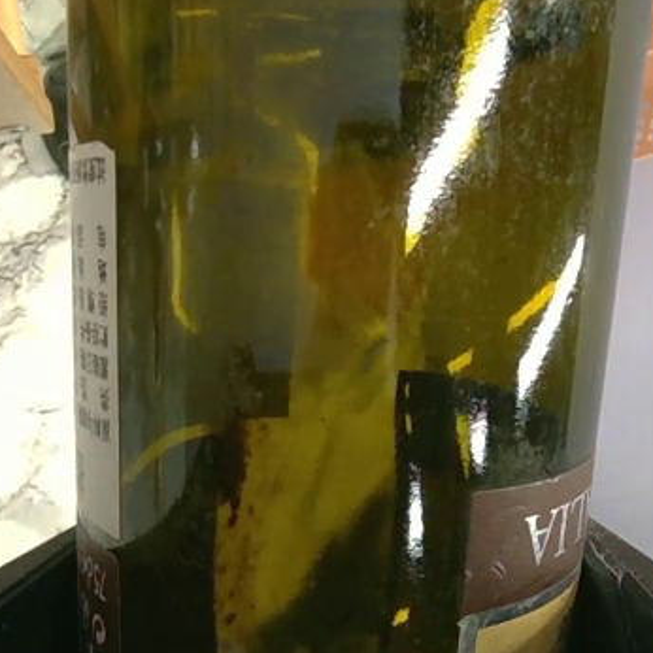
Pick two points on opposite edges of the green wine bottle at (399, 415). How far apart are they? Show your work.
Real size ≈ 5.8 cm
Edge pixels: (78, 415), (597, 415)
Size in the image = 597 − 78 = 519 px
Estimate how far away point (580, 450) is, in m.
0.09
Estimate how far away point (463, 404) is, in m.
0.08
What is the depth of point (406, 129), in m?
0.07
